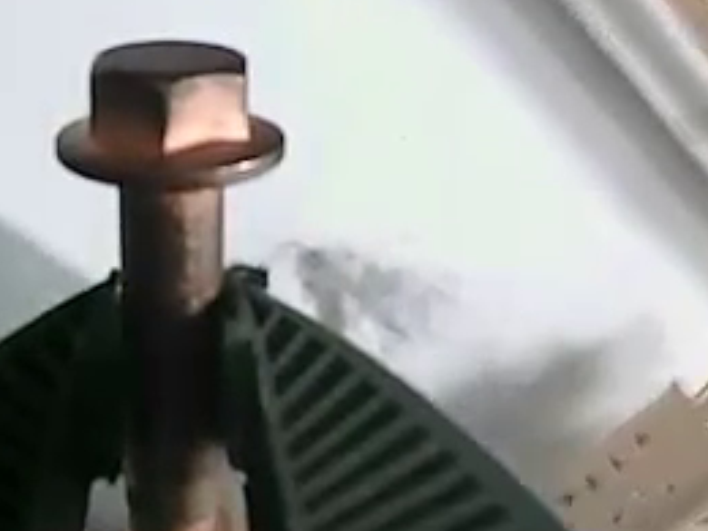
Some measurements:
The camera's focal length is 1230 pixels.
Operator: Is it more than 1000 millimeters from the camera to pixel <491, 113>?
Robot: No.
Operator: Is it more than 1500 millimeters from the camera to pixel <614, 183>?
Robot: No.
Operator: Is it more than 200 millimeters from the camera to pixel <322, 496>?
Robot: No.
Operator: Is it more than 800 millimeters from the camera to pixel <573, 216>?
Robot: No.
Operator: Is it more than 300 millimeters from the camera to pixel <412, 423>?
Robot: No.
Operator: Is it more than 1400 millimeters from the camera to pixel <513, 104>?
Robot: No.
